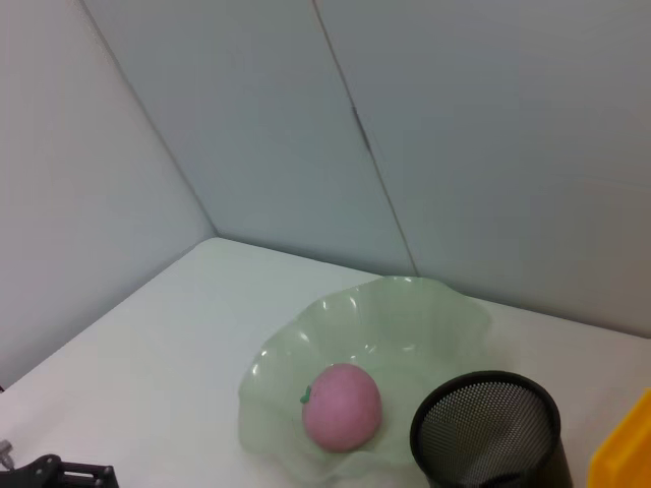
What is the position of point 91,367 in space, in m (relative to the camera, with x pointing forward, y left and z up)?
(0.769, 0.299, -0.151)

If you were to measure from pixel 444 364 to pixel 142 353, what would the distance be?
0.392 m

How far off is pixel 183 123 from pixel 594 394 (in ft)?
1.930

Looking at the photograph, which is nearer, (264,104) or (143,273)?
(264,104)

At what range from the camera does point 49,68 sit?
792 mm

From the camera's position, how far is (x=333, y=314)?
59.5 cm

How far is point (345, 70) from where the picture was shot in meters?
0.562

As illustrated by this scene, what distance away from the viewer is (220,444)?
568 millimetres

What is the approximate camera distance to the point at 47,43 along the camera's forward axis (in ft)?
2.574

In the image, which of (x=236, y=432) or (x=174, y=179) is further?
(x=174, y=179)

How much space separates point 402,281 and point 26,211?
1.721 feet

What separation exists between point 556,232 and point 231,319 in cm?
39.4

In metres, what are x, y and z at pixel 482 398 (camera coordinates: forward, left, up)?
(0.384, -0.093, -0.095)

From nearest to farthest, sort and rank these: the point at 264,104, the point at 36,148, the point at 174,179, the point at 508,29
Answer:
the point at 508,29, the point at 264,104, the point at 36,148, the point at 174,179

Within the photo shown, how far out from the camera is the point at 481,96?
48.5 cm

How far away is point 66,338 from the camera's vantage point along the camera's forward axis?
876 millimetres

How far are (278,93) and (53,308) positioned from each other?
462 millimetres

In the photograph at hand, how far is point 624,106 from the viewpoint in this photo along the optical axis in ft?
1.382

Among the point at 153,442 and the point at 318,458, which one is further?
the point at 153,442

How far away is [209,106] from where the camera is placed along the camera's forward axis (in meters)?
0.743

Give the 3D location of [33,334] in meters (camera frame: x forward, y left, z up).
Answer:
(0.848, 0.408, -0.122)

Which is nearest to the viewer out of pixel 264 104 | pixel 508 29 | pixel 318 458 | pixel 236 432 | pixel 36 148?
pixel 508 29

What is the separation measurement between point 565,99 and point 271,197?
418 mm
